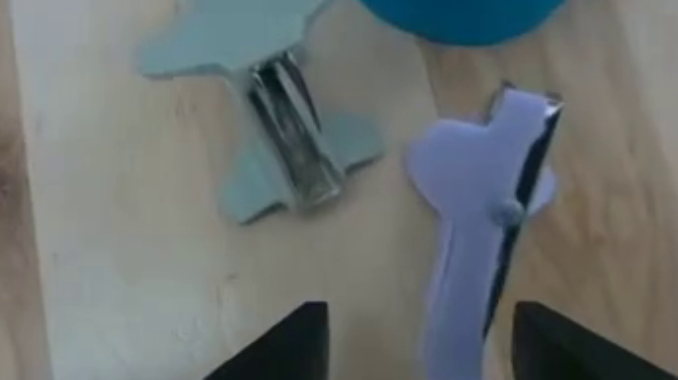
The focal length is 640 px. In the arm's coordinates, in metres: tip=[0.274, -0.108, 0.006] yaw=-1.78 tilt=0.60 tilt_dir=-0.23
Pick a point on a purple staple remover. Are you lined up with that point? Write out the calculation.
Purple staple remover: pixel (481, 241)
Where the gripper would land if lowered straight down: (426, 327)
Offset right in the picture ≈ 0.008 m
Offset up in the picture ≈ 0.013 m
Picture right, in the arm's axes = (cos(yaw), sin(yaw)) = (cos(-1.78), sin(-1.78)) = (-0.208, -0.978)
Picture up, in the arm's axes = (-sin(yaw), cos(yaw)) = (0.978, -0.208)
Move = offset right × picture right + offset up × picture up = 0.008 × (-0.208, -0.978) + 0.013 × (0.978, -0.208) = (0.011, -0.011) m
Target = tip + move = (0.274, -0.108) + (0.011, -0.011) = (0.285, -0.119) m
Distance to move = √(0.011² + (-0.011)²) = 0.016 m
Lined up (within 0.02 m)? 0.016 < 0.02, so yes
